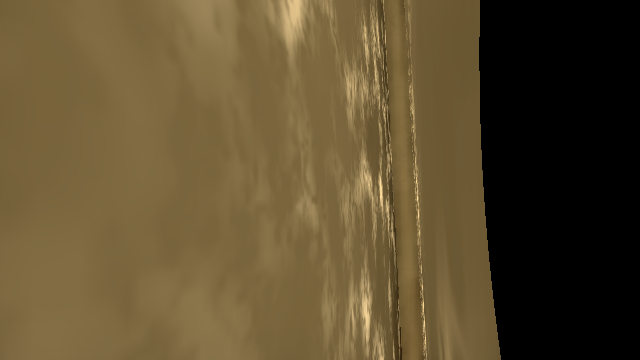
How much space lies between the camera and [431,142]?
62mm

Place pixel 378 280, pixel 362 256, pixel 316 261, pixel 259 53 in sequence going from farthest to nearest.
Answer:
pixel 378 280
pixel 362 256
pixel 316 261
pixel 259 53

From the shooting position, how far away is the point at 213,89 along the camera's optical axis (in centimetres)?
18.2

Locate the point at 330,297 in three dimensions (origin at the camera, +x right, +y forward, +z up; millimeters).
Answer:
(12, 398, -132)

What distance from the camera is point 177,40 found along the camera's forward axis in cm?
15.6

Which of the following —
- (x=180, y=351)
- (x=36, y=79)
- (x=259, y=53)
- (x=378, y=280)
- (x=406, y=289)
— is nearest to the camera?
(x=36, y=79)

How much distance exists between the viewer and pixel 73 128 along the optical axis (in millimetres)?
105

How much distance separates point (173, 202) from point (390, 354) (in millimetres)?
1126

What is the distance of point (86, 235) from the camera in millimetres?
108

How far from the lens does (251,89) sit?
0.227 m

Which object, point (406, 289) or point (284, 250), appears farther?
point (406, 289)

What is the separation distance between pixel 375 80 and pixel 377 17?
37.4 cm

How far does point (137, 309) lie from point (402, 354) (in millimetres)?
1821

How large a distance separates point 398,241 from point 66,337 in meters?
1.718

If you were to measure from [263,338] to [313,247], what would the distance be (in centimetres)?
12.8

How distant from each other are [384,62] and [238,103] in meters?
1.505

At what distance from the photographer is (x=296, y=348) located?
0.282 metres

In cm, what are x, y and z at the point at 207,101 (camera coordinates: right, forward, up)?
(-5.6, 17.6, 3.9)

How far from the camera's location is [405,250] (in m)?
1.725

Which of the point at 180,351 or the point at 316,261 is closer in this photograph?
the point at 180,351

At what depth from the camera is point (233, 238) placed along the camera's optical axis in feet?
0.637

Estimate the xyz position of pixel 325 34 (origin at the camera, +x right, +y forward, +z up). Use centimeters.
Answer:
(0.7, 44.5, 18.2)

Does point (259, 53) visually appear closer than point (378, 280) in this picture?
Yes
